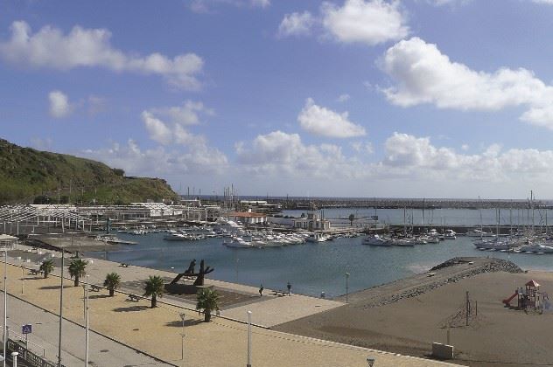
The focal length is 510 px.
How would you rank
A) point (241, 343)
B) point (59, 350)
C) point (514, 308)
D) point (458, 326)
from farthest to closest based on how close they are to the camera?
point (514, 308)
point (458, 326)
point (241, 343)
point (59, 350)

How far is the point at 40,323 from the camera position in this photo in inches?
1152

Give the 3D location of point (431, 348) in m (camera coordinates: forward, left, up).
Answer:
(26.84, -8.19, -8.70)

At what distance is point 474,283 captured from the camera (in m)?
48.9

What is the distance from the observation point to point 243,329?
2916 cm

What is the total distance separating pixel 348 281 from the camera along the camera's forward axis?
189ft

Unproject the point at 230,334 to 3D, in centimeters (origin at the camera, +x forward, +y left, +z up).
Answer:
(2802, 253, -831)

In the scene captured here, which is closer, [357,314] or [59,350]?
[59,350]

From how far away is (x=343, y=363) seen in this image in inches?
916

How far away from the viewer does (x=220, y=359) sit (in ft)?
76.9

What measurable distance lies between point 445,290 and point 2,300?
35572 millimetres

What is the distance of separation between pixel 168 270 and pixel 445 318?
114 feet

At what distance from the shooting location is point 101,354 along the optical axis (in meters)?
23.8

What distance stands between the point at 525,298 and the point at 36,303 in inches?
1372

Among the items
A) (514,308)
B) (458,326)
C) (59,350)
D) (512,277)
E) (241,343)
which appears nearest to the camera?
(59,350)

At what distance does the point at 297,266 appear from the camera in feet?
235

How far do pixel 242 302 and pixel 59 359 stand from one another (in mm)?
19382

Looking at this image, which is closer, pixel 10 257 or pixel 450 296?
pixel 450 296

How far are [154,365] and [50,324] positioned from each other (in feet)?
33.6

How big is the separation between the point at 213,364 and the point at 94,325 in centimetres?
1010

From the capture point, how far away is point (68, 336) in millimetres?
26656

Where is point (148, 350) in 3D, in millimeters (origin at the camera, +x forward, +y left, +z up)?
(24672, 6215, -8124)

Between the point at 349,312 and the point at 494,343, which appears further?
the point at 349,312
